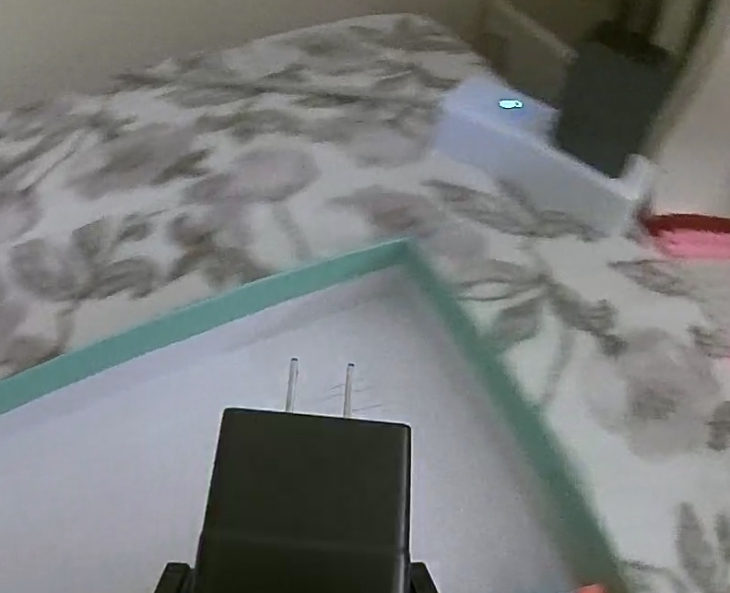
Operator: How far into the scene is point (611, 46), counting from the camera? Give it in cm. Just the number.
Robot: 21.9
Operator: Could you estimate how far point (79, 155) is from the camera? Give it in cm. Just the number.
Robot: 30.6
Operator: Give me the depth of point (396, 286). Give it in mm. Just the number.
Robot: 229
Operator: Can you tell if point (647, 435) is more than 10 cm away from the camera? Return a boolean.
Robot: true
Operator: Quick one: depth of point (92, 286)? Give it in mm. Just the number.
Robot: 239
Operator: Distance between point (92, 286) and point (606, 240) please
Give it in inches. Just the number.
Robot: 9.9
